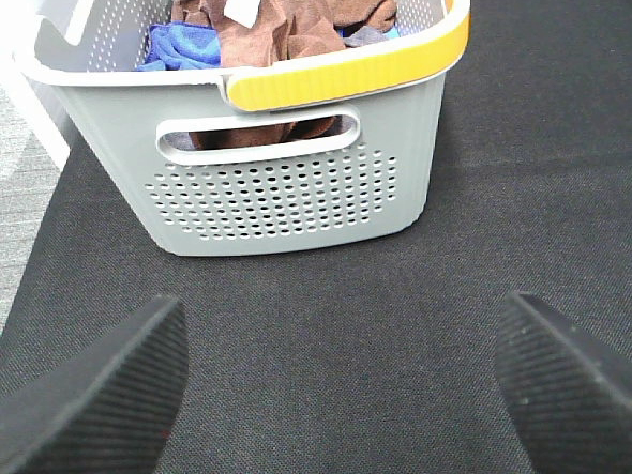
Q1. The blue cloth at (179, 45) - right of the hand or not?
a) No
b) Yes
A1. a

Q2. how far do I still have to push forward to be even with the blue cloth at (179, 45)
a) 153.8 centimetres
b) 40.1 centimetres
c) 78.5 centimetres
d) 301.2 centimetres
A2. b

